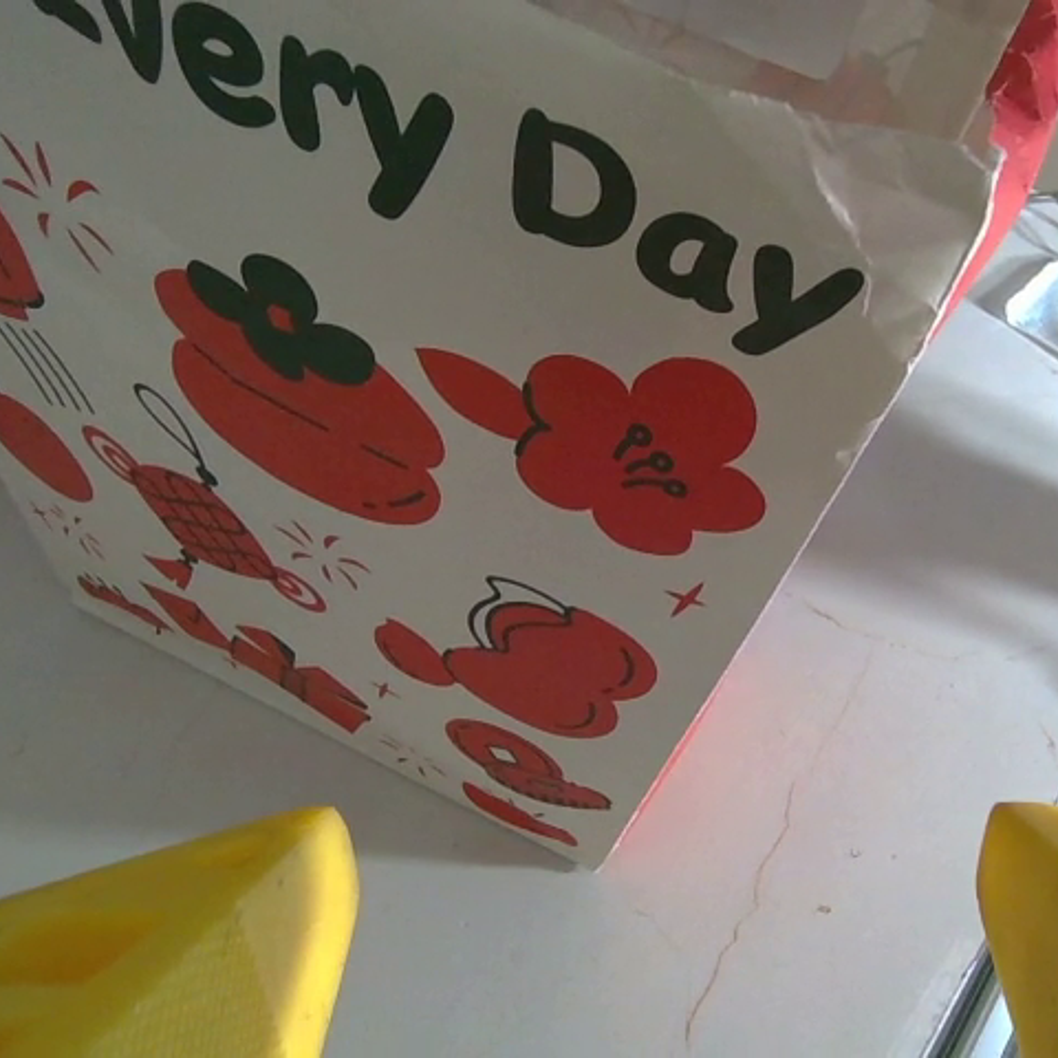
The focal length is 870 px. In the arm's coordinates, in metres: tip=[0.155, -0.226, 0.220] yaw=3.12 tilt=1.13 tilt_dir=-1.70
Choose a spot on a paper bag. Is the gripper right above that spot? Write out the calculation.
Paper bag: pixel (452, 397)
Spot straight below the gripper: below the picture
Gap right in the picture ≈ -0.031 m
Gap up in the picture ≈ 0.066 m
Picture right, in the arm's axes = (cos(yaw), sin(yaw)) = (cos(3.12), sin(3.12)) = (-1.000, 0.022)
Picture up, in the arm's axes = (-sin(yaw), cos(yaw)) = (-0.022, -1.000)
Move = gap right * picture right + gap up * picture up = -0.031 * (-1.000, 0.022) + 0.066 * (-0.022, -1.000) = (0.030, -0.067) m
New position = tip + move = (0.155, -0.226) + (0.030, -0.067) = (0.185, -0.293) m
Length of the move = sqrt(0.030^2 + (-0.067)^2) = 0.073 m
Lined up (within 0.02 m)? 0.073 >= 0.02, so no
